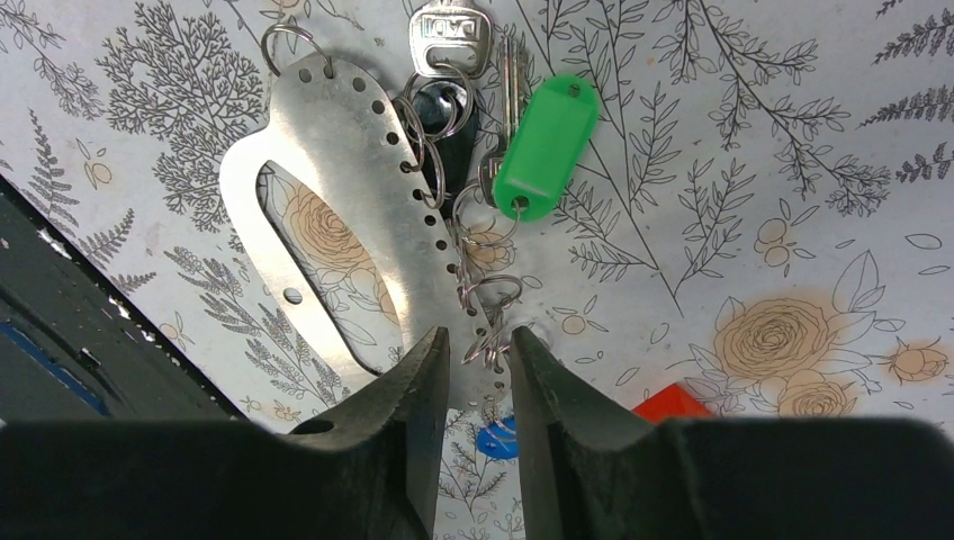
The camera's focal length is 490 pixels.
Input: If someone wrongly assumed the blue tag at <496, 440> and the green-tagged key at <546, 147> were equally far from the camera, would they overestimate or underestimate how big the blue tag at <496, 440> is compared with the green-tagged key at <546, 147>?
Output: Underestimate
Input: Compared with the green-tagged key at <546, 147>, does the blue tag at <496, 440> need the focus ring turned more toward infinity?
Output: Yes
